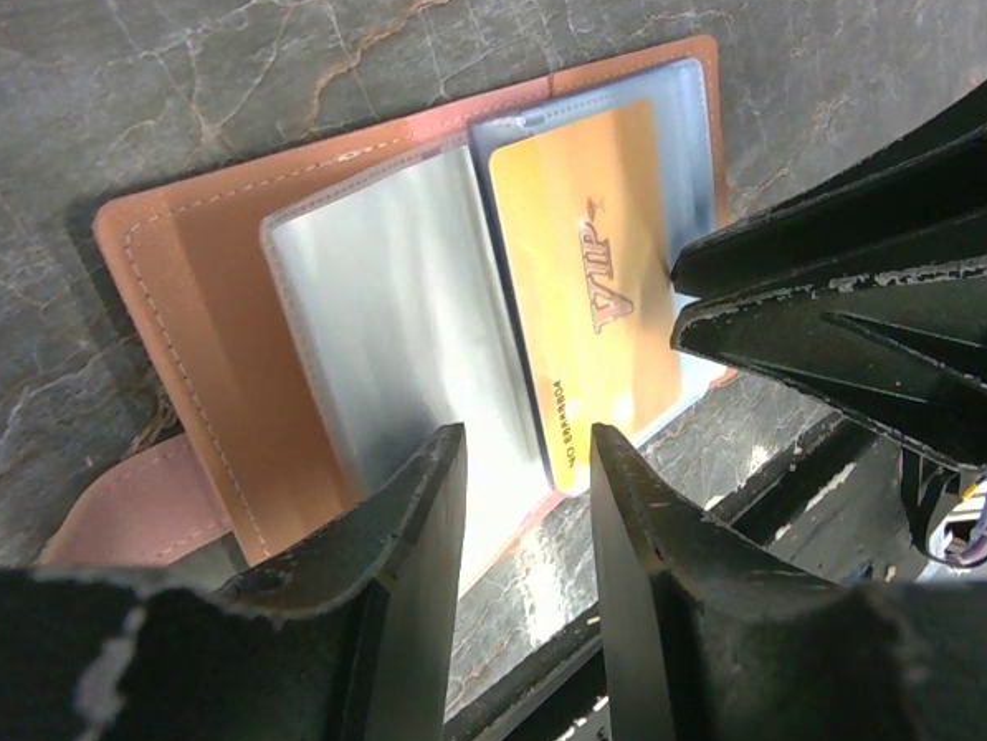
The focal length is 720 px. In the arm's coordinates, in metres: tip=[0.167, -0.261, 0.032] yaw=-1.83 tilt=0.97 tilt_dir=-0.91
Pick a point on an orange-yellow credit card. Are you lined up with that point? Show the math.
Orange-yellow credit card: pixel (576, 186)
Going straight down, the gripper lands at: (457, 420)
Error right in the image ~ 0.025 m
Error up in the image ~ 0.054 m
Image right, in the arm's axes = (cos(yaw), sin(yaw)) = (cos(-1.83), sin(-1.83)) = (-0.256, -0.967)
Image up, in the arm's axes = (-sin(yaw), cos(yaw)) = (0.967, -0.256)
Move = error right * image right + error up * image up = 0.025 * (-0.256, -0.967) + 0.054 * (0.967, -0.256) = (0.046, -0.038) m
New position = tip + move = (0.167, -0.261) + (0.046, -0.038) = (0.213, -0.299) m
Distance to move = sqrt(0.046**2 + (-0.038)**2) = 0.060 m
Lined up (within 0.02 m)? 0.060 >= 0.02, so no
